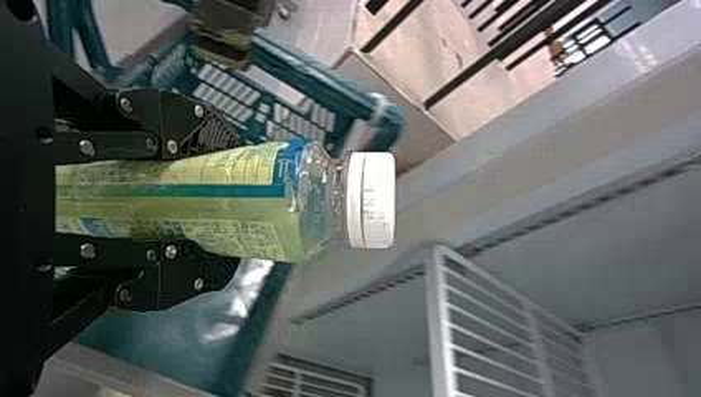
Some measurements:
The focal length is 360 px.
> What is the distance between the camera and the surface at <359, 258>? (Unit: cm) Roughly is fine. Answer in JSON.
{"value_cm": 37}
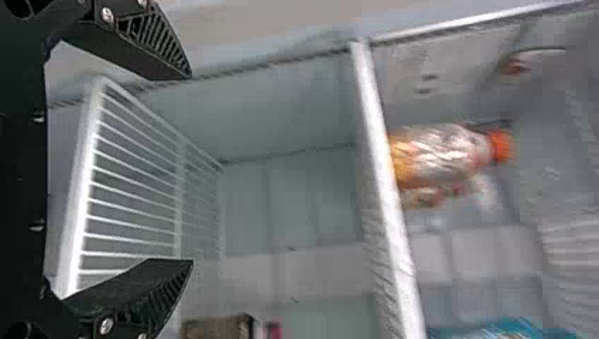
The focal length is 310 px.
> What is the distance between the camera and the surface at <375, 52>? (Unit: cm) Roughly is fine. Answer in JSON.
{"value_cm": 35}
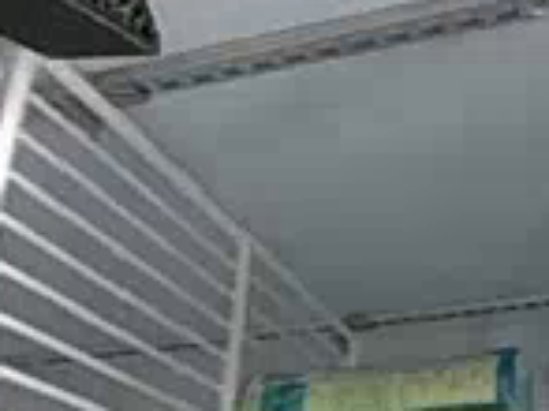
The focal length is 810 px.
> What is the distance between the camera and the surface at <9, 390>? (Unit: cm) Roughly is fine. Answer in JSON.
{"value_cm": 73}
